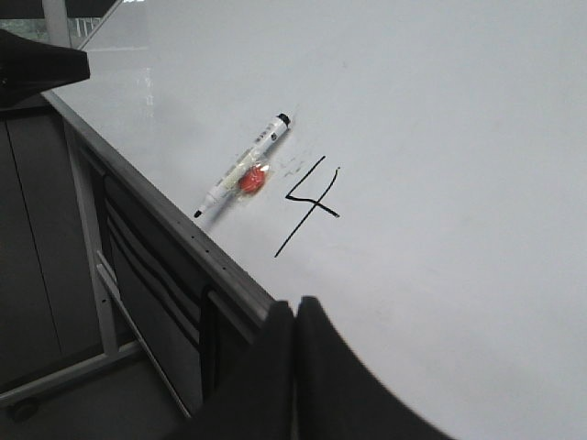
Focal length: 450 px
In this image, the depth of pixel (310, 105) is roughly 44 cm.
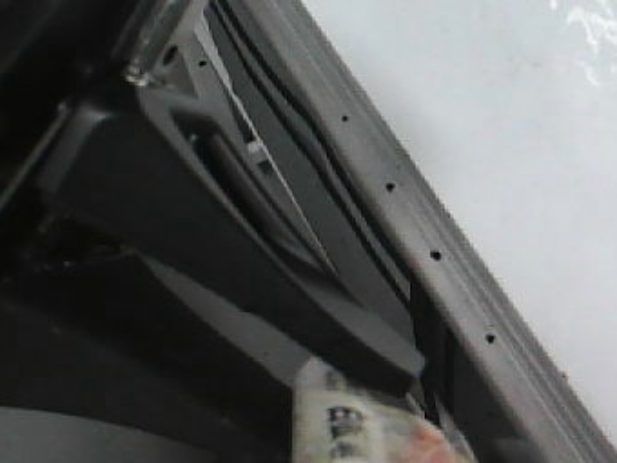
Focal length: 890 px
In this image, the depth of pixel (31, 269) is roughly 16 cm.
